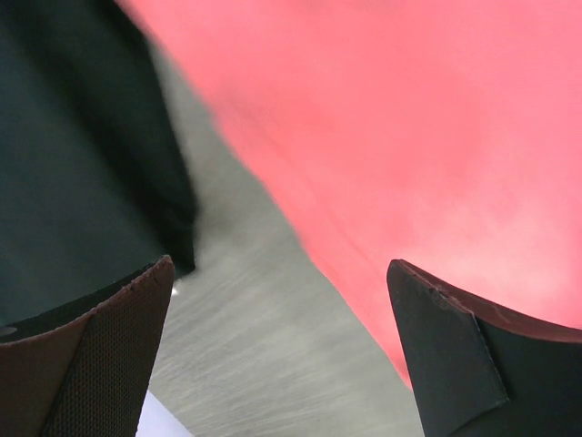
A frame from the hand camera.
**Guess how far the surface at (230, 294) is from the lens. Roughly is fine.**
10 inches

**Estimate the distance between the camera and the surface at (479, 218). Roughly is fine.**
7 inches

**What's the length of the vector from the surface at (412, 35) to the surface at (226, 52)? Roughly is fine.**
4 inches

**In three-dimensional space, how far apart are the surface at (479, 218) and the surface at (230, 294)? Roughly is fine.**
7 inches

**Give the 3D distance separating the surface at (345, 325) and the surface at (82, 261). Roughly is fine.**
7 inches

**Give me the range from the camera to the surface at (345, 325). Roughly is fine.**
9 inches

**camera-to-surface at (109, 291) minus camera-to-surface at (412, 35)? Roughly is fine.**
-2 inches

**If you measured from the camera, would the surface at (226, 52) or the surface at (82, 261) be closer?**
the surface at (226, 52)

